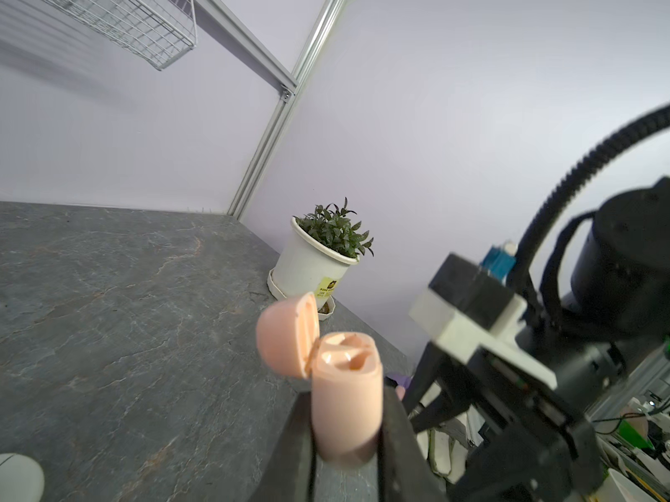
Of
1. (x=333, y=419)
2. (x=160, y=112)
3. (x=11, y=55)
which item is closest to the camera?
(x=333, y=419)

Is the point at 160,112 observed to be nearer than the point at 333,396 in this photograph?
No

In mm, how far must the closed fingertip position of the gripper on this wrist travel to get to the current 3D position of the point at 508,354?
111

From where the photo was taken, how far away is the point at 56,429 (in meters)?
0.228

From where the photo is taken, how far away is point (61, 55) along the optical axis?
393 millimetres

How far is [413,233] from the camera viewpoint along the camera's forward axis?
0.739 m

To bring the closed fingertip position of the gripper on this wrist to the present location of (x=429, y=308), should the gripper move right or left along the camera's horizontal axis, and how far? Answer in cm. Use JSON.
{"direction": "right", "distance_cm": 5.3}

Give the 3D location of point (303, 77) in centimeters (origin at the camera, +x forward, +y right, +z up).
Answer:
(77.2, -8.6, 44.9)

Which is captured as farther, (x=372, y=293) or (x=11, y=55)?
(x=372, y=293)

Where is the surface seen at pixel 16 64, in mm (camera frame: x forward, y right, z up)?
(364, -406, 224)

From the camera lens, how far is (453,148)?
69.2 centimetres

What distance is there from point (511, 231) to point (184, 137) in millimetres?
773

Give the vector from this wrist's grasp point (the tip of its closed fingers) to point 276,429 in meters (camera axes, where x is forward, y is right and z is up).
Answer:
(0.237, -0.069, -0.145)

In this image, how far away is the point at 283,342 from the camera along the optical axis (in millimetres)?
84

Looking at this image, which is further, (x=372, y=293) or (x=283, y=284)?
(x=372, y=293)

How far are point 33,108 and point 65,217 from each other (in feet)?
0.468

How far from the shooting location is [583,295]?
176 millimetres

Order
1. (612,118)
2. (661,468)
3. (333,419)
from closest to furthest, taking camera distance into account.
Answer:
(333,419), (612,118), (661,468)

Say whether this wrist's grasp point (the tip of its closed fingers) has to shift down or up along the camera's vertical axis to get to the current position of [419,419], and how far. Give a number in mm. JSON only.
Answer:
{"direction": "down", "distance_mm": 76}

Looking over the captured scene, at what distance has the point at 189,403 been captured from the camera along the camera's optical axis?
0.995 ft

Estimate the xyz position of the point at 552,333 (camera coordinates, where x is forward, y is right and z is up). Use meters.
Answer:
(0.189, 0.148, -0.052)

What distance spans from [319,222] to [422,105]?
0.410 metres

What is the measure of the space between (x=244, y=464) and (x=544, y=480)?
254 millimetres

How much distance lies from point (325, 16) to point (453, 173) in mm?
512

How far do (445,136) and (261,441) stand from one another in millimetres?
699

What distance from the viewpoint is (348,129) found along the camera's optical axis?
2.520ft

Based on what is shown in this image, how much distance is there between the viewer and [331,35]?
0.760m
